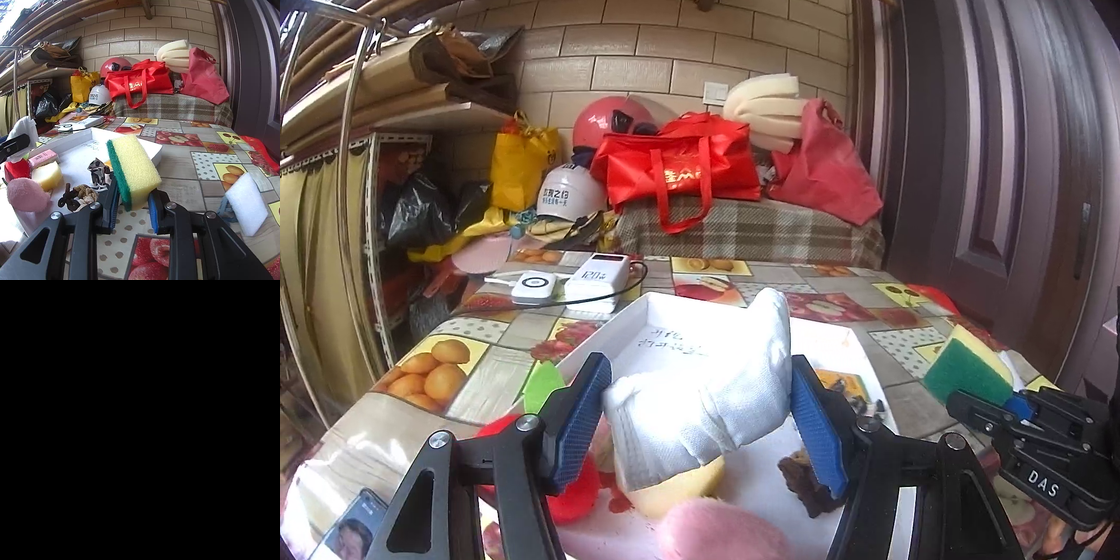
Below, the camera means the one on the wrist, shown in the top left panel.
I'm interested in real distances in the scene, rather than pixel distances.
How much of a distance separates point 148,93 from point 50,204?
2.327 ft

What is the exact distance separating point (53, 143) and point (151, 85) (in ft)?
1.911

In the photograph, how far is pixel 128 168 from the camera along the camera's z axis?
9.5cm

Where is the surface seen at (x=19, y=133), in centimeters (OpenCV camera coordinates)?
(-15.4, -1.1, 11.9)

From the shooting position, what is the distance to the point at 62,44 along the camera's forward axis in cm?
73.9

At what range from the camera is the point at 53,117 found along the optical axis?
0.981 m

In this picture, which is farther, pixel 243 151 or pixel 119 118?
pixel 119 118

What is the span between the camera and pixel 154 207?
0.077m

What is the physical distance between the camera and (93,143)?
15.15 inches

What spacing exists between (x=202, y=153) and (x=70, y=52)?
4.269 feet

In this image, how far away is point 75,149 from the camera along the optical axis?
0.347m

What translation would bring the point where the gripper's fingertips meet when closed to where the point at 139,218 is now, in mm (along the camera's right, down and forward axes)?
(7, 70, 41)

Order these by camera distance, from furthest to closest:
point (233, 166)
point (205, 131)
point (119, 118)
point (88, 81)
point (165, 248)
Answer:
point (88, 81), point (119, 118), point (205, 131), point (233, 166), point (165, 248)

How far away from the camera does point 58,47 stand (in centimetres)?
69.0

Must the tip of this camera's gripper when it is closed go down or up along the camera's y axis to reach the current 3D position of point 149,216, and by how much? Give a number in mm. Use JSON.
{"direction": "down", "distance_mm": 69}

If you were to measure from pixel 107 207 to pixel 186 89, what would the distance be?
798mm

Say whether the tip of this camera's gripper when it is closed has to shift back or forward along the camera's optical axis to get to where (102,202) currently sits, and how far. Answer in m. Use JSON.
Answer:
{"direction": "back", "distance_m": 0.046}

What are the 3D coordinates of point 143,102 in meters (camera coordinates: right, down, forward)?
(0.019, -0.207, 0.717)

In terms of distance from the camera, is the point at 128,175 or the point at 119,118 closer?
the point at 128,175

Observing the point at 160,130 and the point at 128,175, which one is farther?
the point at 160,130

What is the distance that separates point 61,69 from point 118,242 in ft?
3.238

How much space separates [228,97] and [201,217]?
735mm

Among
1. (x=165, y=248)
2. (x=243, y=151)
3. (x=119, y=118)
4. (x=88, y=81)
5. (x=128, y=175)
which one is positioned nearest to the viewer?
(x=128, y=175)

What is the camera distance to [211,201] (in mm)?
192

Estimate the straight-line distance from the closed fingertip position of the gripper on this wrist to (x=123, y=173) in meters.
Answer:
0.041

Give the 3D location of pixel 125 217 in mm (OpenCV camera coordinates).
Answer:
(-19, 111, 169)

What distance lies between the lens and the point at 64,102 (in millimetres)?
897
